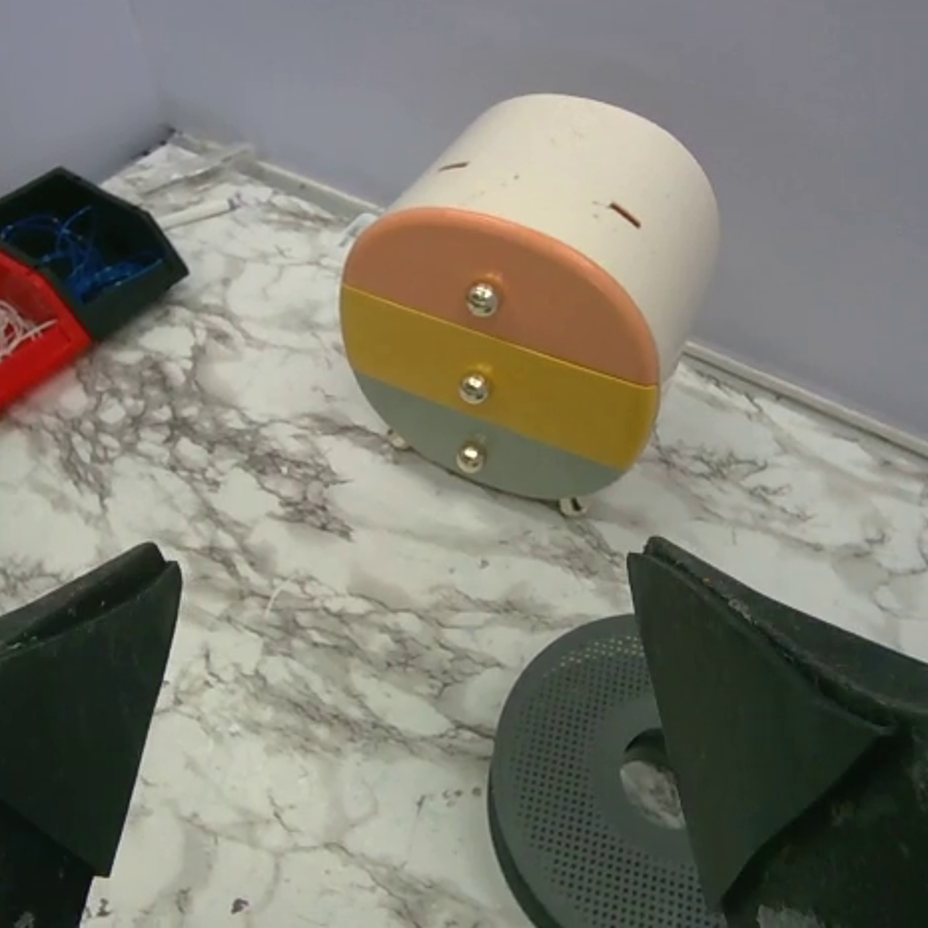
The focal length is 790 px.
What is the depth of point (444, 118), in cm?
74.9
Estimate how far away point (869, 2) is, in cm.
48.9
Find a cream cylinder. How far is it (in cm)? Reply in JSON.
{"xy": [577, 170], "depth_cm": 48.1}
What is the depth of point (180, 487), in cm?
64.3
